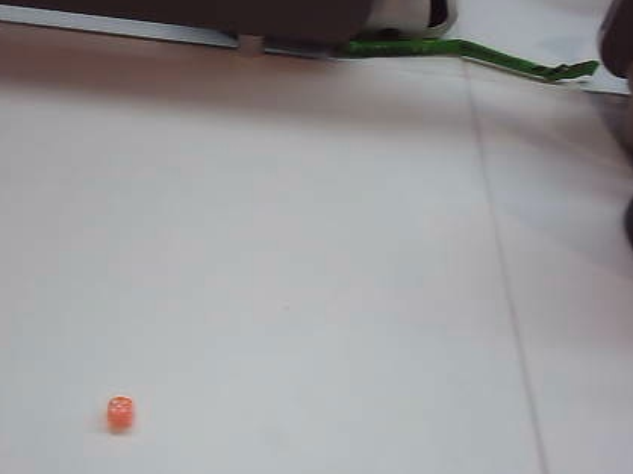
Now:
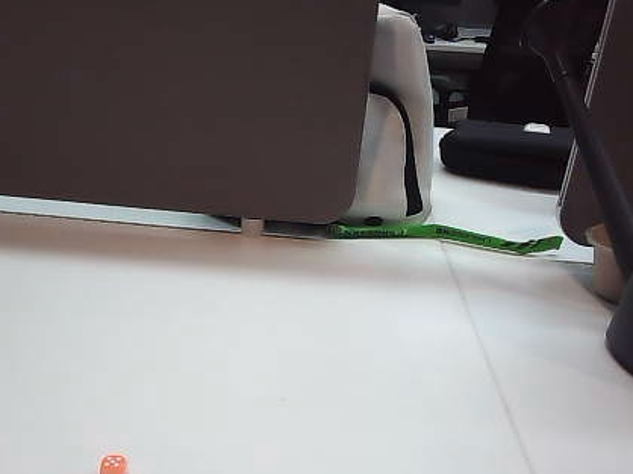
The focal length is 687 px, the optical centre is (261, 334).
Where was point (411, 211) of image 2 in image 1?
[434, 21]
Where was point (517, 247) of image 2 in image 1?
[546, 73]
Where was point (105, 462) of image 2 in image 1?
[111, 407]
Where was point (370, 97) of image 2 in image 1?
out of view
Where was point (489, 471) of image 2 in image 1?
[489, 395]
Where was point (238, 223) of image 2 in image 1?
[235, 37]
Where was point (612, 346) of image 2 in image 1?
[631, 228]
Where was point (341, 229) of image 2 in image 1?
[352, 46]
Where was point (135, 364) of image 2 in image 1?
[133, 258]
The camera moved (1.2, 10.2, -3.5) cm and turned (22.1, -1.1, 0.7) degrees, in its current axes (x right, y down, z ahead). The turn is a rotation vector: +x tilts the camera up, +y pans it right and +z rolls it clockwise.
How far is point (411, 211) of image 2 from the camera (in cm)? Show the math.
In image 1: (434, 21)
Lens distortion: small
Corrected for the turn = (434, 21) rotated by (-22.1, 1.1, -0.7) degrees = (430, 303)
Shift in y = 303 - 211 = 92 px
Pixels from centre = 303 - 334 = -31 px
Depth = (focal length · move down - pixels from centre · move ahead) / shift = (687 · 10.2 - (-31) · (-3.5)) / 92 = (7007.4 - 108.5) / 92 = 6898.9 / 92 = 75.0 cm
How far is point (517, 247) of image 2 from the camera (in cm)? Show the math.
In image 1: (546, 73)
Lens distortion: small
Corrected for the turn = (546, 73) rotated by (-22.1, 1.1, -0.7) degrees = (541, 345)
Shift in y = 345 - 247 = 98 px
Pixels from centre = 345 - 334 = 11 px
Depth = (focal length · move down - pixels from centre · move ahead) / shift = (687 · 10.2 - 11 · (-3.5)) / 98 = (7007.4 - (-38.5)) / 98 = 7045.9 / 98 = 71.9 cm
